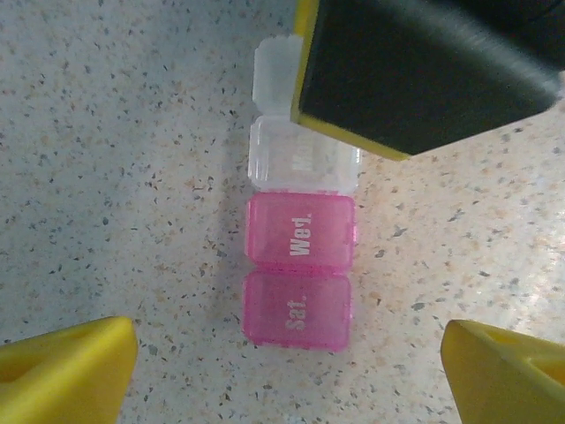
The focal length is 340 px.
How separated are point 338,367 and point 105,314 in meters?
0.108

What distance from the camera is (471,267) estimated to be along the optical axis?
0.457 ft

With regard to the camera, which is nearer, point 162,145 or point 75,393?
point 75,393

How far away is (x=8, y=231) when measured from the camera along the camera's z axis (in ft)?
0.539

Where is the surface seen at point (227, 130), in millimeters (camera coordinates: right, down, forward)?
(-24, -36, 152)

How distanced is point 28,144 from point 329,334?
0.537 feet

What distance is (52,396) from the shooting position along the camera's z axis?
63mm

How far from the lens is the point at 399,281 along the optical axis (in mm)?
143

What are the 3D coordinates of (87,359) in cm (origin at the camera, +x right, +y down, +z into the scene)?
(-4.2, 3.2, 7.3)

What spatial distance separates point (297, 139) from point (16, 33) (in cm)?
15.1

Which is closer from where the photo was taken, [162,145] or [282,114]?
[282,114]

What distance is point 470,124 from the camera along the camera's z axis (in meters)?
0.081

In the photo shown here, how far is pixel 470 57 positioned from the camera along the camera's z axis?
64 mm

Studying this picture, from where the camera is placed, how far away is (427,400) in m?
0.141

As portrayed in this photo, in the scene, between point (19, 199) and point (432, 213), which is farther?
point (19, 199)

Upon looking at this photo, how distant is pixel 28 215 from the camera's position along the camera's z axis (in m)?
0.163

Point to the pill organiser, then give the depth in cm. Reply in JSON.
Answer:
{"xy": [299, 255], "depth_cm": 12.5}

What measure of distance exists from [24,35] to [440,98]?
192 millimetres
